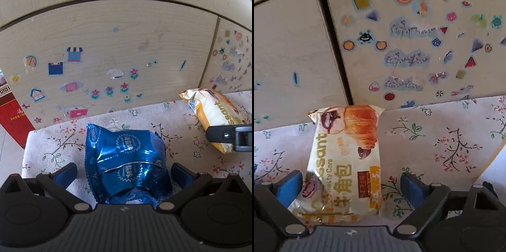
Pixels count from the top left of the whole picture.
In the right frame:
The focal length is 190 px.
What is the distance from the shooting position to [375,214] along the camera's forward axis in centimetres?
12.7

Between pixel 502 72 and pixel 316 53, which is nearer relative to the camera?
pixel 316 53

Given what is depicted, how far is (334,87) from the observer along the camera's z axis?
183 mm

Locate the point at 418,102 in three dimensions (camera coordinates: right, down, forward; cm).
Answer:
(4.6, -2.7, 21.8)

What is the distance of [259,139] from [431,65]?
0.732 feet

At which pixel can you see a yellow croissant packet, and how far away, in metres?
[343,160], 0.135 metres

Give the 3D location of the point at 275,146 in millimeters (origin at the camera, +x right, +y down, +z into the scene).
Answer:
(-125, 24, 200)

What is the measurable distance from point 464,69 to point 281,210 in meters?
0.205

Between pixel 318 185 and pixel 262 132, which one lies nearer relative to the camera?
pixel 318 185

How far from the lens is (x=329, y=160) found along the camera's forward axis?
13.3 cm

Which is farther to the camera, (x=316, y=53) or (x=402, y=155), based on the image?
(x=402, y=155)

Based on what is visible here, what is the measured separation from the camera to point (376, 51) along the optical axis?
15.9 centimetres

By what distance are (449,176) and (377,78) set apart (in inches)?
4.56

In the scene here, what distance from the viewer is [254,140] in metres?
0.206

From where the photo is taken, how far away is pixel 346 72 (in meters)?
0.172

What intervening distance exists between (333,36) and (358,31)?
0.021 m

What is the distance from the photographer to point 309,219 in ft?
0.390

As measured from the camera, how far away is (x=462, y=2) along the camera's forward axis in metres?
0.127
